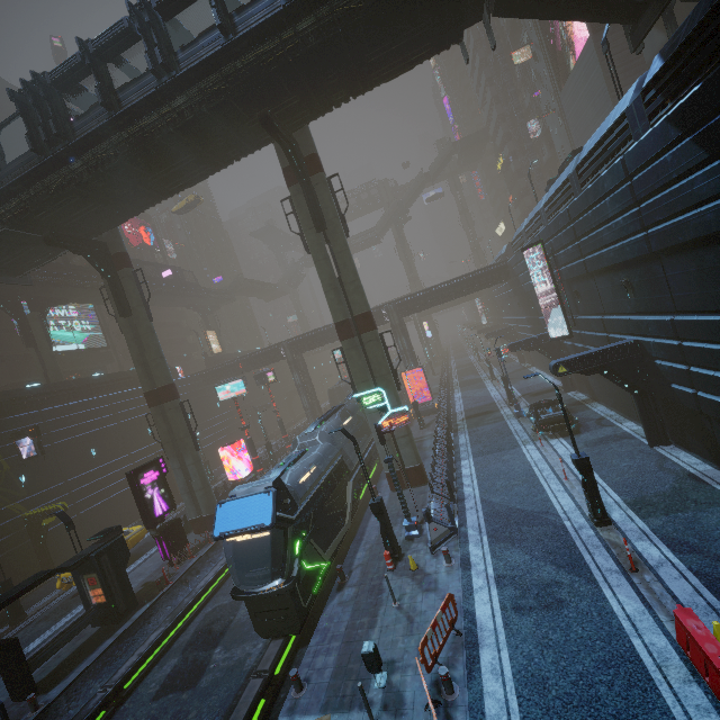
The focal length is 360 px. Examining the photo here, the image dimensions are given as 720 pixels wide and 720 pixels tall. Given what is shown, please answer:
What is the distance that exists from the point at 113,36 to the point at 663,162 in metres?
20.8

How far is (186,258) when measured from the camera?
7025 centimetres

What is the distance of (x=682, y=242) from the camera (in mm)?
11117

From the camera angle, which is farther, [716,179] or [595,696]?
[716,179]

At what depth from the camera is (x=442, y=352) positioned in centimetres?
7844

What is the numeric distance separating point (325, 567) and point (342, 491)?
3697mm

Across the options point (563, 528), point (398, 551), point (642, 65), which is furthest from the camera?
point (642, 65)

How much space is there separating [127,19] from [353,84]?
9392 mm

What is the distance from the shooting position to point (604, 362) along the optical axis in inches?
634

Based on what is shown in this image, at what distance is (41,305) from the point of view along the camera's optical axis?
34.6m

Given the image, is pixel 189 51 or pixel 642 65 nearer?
pixel 189 51

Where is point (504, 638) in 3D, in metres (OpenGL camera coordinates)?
(3.81, -7.34, -9.49)

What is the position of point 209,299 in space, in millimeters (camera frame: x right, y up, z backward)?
(-23754, 9519, -56938)

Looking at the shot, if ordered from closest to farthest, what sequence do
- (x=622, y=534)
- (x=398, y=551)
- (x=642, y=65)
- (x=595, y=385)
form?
(x=622, y=534)
(x=398, y=551)
(x=595, y=385)
(x=642, y=65)

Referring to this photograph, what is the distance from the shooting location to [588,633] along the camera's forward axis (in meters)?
8.86

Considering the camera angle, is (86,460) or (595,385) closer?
(595,385)

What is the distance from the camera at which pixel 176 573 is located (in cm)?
1973

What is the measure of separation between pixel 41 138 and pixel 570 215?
25669mm

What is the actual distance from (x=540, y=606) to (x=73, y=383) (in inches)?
1532

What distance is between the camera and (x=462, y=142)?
220ft

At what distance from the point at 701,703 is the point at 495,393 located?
2916 cm

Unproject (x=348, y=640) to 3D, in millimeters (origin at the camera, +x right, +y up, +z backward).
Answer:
(-366, -8698, -11156)

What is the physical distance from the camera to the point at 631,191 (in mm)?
12828
